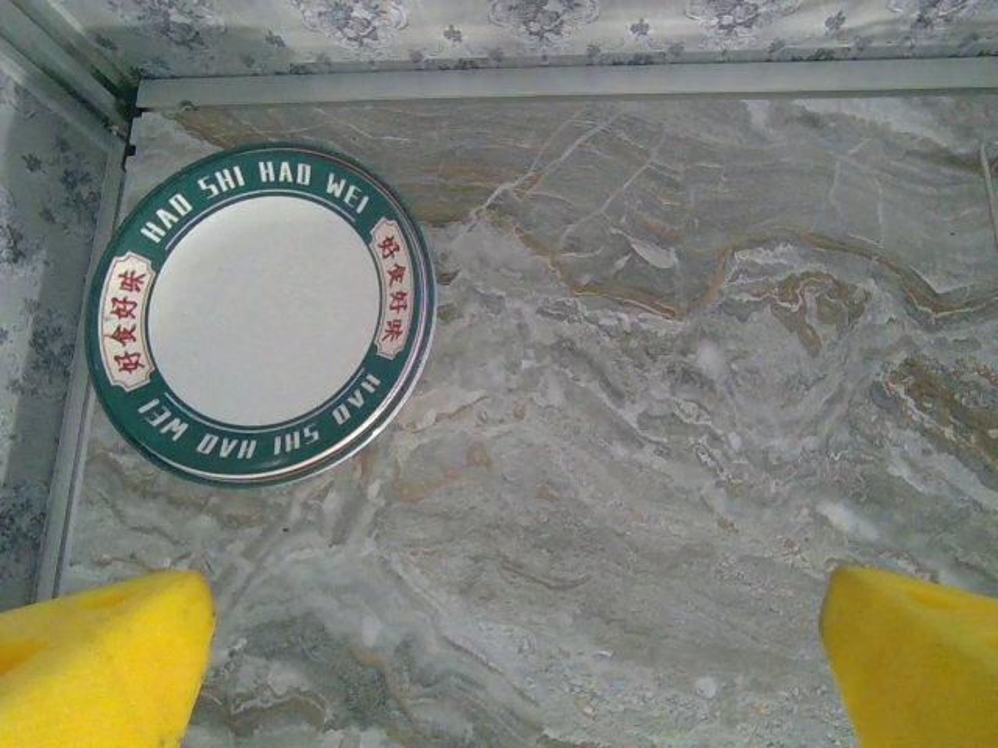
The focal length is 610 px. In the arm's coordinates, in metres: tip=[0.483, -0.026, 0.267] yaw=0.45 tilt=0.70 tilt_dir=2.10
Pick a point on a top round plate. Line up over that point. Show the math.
Top round plate: at (261, 307)
Going straight down, the gripper lands at: (546, 551)
Gap right in the image ~ -0.156 m
Gap up in the image ~ 0.131 m
Image right, in the arm's axes = (cos(yaw), sin(yaw)) = (cos(0.45), sin(0.45)) = (0.900, 0.435)
Image up, in the arm's axes = (-sin(yaw), cos(yaw)) = (-0.435, 0.900)
Move = gap right * image right + gap up * image up = -0.156 * (0.900, 0.435) + 0.131 * (-0.435, 0.900) = (-0.197, 0.050) m
New position = tip + move = (0.483, -0.026) + (-0.197, 0.050) = (0.286, 0.024) m
Length of the move = sqrt((-0.197)**2 + 0.050**2) = 0.203 m
Already lined up (within 0.02 m)? 0.203 >= 0.02, so no
